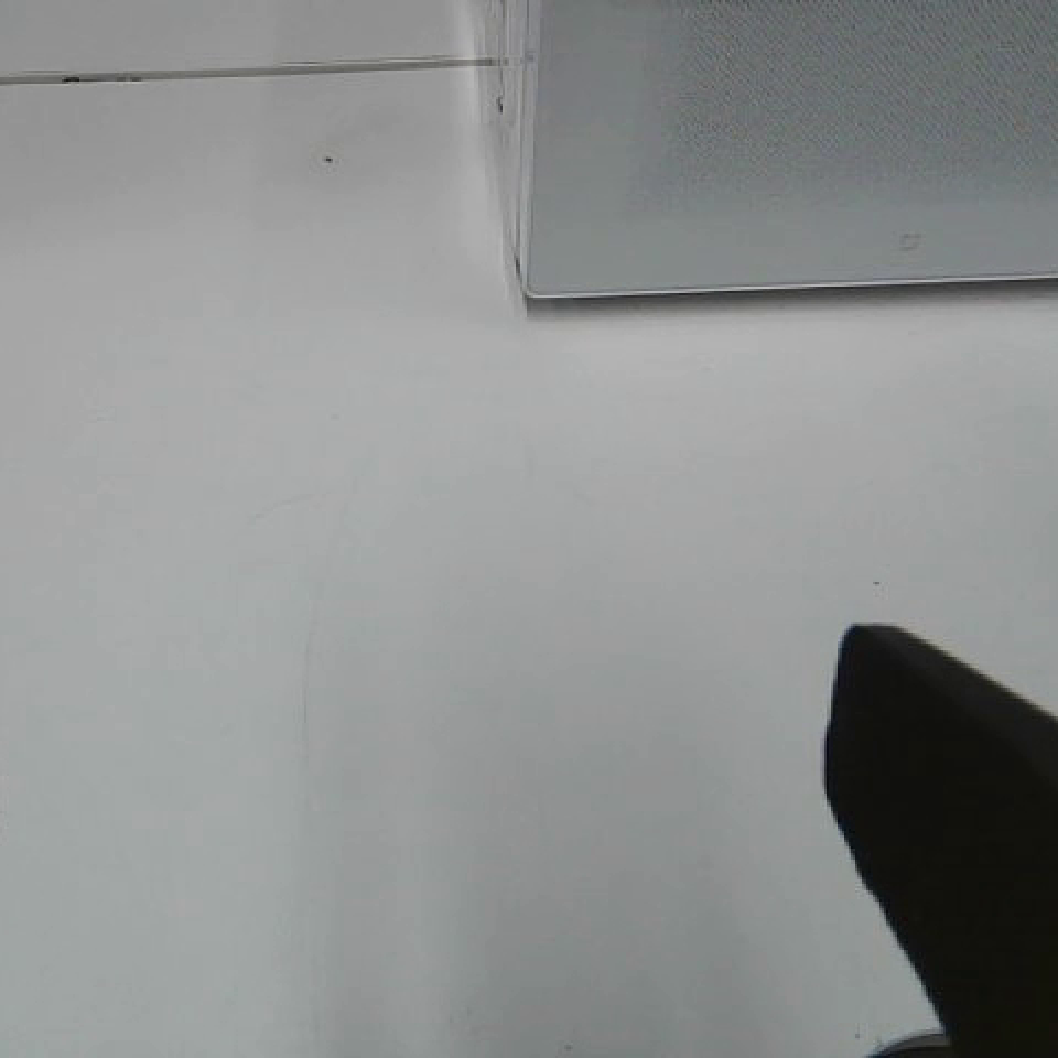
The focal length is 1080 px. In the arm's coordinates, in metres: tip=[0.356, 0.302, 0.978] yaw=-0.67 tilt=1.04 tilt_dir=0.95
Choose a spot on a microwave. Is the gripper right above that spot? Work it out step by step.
Microwave: pixel (695, 144)
Going straight down, the gripper lands: below the image
Offset right in the image ≈ 0.112 m
Offset up in the image ≈ 0.356 m
Image right, in the arm's axes = (cos(yaw), sin(yaw)) = (cos(-0.67), sin(-0.67)) = (0.784, -0.621)
Image up, in the arm's axes = (-sin(yaw), cos(yaw)) = (0.621, 0.784)
Move = offset right × image right + offset up × image up = 0.112 × (0.784, -0.621) + 0.356 × (0.621, 0.784) = (0.309, 0.210) m
Goal = tip + move = (0.356, 0.302) + (0.309, 0.210) = (0.665, 0.512) m
Length of the move = √(0.309² + 0.210²) = 0.374 m
Lined up (within 0.02 m)? 0.374 ≥ 0.02, so no
